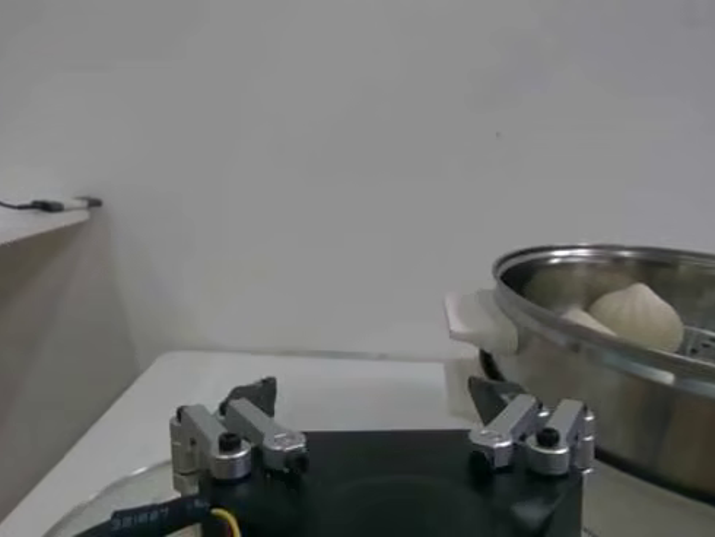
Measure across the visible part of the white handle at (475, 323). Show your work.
Physical span ≈ 4.1 cm
Edge pixels: (448, 327), (509, 320)
Apparent span = √((509 - 448)² + (327 - 320)²) = 61 px
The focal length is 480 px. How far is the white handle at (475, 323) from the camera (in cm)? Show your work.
Distance = focal length × physical span / apparent span = 480 × 4.1 / 61 = 32.3 cm
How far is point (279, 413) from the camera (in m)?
0.57
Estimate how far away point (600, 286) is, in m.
0.46
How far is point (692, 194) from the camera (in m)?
0.62
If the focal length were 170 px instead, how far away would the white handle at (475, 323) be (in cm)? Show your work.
Distance = focal length × physical span / apparent span = 170 × 4.1 / 61 = 11.4 cm
